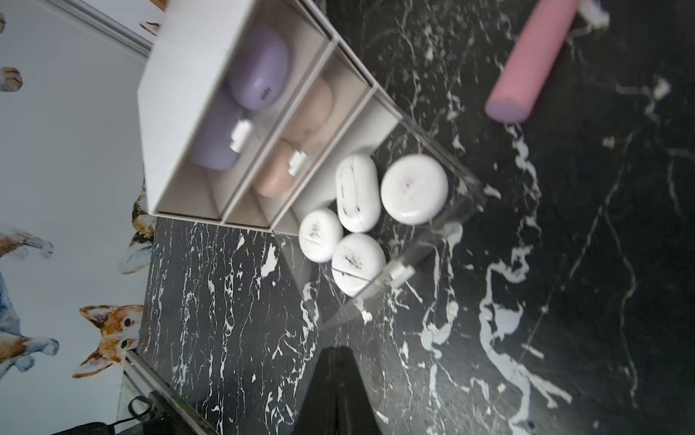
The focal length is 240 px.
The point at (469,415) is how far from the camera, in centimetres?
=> 16.0
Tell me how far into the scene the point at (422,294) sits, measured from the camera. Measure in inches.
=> 7.4
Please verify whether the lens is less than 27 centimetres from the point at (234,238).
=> no
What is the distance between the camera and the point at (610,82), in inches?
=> 5.6
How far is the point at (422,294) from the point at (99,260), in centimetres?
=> 73.4
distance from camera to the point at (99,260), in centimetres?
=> 57.2
